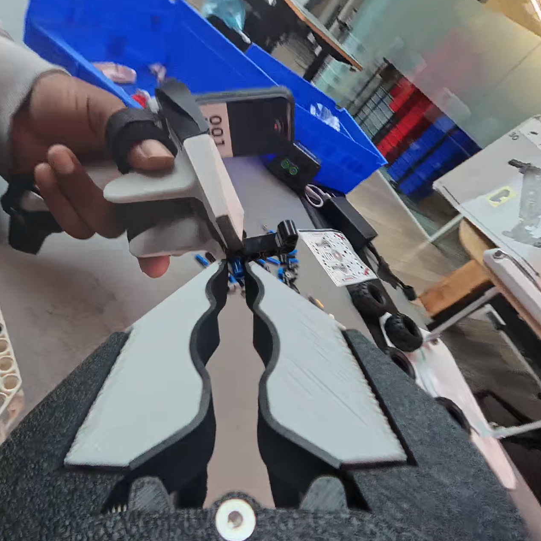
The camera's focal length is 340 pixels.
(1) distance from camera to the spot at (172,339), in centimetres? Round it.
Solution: 9
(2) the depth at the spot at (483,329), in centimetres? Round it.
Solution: 323
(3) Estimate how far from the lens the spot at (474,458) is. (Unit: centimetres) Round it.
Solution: 7
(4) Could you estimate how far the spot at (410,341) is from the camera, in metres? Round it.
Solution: 0.47
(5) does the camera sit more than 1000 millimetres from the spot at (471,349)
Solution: yes
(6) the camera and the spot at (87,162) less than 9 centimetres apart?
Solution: no
